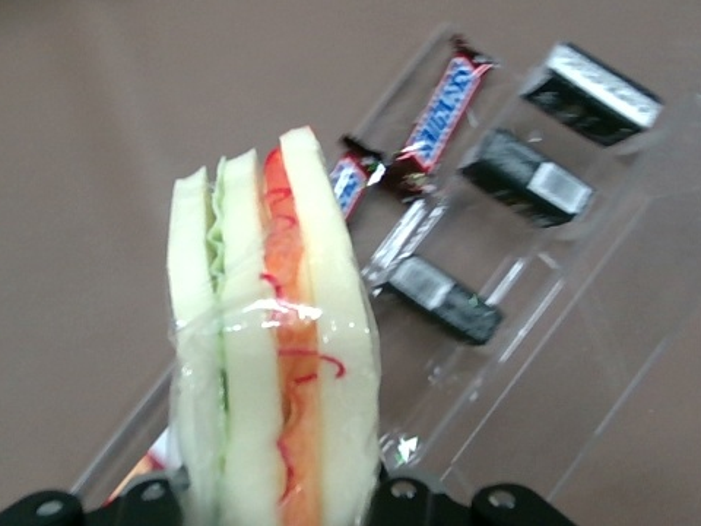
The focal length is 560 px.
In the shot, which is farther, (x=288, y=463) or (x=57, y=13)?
(x=57, y=13)

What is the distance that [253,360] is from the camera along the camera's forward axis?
112 mm

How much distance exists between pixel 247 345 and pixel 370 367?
25 mm

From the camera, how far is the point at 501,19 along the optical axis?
1.620ft

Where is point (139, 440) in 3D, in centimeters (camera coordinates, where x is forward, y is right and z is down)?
(47.1, -17.8, 15.0)

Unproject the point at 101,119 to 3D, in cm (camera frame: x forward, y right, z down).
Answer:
(48.3, -22.0, -12.7)

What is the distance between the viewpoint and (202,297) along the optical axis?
120 mm

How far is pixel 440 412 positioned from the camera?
0.48m

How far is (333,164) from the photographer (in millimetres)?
484

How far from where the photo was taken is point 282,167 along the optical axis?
14.3cm

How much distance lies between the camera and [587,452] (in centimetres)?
48.3

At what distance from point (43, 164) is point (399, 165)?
1.021ft

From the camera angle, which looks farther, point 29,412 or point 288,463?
point 29,412

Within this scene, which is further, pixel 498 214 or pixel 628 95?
pixel 498 214

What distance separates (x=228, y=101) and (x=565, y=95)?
277 mm

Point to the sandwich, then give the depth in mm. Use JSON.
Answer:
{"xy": [275, 364], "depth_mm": 112}

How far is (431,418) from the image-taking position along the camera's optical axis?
0.48m
